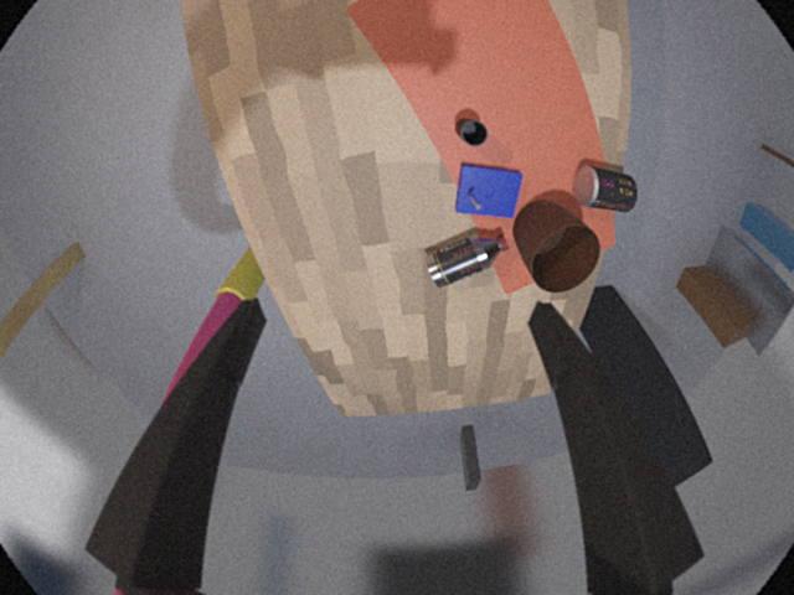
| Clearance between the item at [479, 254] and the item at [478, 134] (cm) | 16 |
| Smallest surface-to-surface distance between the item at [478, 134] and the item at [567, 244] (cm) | 15 |
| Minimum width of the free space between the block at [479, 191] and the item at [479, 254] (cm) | 3 |
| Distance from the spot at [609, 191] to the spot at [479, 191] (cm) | 23 |
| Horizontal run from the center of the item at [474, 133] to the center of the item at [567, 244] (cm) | 24 |
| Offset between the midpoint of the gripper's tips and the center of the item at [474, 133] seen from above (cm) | 11 |
